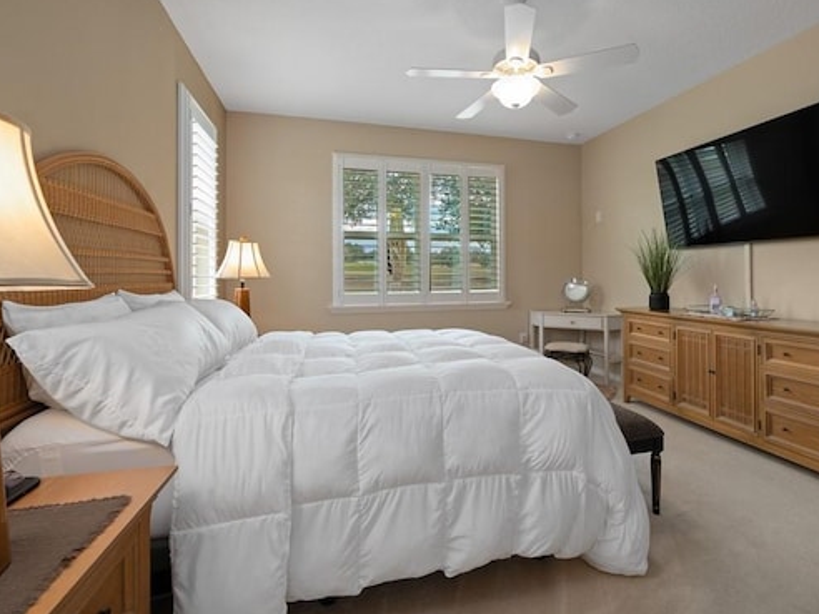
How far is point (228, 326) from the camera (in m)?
2.215
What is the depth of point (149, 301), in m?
1.897
